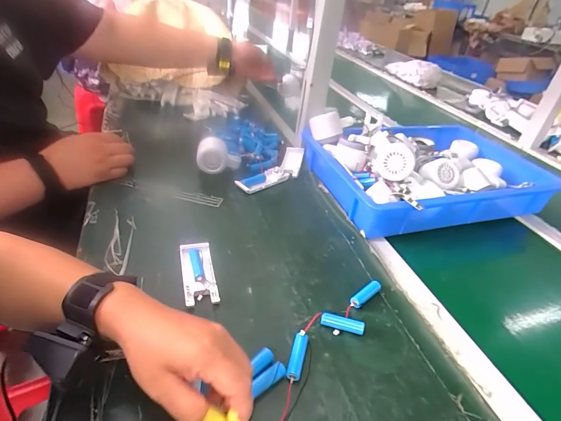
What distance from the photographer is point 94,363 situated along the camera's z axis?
0.953ft

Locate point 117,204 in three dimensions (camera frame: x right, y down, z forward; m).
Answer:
(-0.263, -0.010, 0.548)

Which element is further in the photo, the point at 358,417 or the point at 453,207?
the point at 453,207

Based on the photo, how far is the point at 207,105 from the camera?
89.3cm

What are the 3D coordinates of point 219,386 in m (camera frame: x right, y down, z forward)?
(-0.046, 0.134, 0.259)

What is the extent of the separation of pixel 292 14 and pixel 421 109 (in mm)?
1190

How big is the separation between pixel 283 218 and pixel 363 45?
153.4 centimetres

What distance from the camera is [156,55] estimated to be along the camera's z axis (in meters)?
0.846

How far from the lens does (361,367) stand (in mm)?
366

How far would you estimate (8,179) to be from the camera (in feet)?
1.662

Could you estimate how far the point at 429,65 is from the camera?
1.342 meters

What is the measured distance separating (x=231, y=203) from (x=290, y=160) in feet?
0.571

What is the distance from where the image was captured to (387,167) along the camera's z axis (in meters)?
0.543

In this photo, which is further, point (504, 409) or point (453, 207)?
point (453, 207)

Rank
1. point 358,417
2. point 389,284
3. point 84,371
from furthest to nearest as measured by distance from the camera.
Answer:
point 389,284, point 358,417, point 84,371

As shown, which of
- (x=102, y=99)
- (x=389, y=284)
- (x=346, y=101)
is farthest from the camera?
(x=102, y=99)

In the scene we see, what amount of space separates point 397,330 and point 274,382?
0.550 ft

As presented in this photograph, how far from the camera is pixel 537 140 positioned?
2.984 feet

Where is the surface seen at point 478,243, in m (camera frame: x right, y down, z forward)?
(0.376, 0.063, 0.646)

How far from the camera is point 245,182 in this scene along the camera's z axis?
619 mm

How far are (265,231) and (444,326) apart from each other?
0.277 meters

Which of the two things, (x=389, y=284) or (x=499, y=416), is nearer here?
(x=499, y=416)

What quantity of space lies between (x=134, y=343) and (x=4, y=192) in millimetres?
400
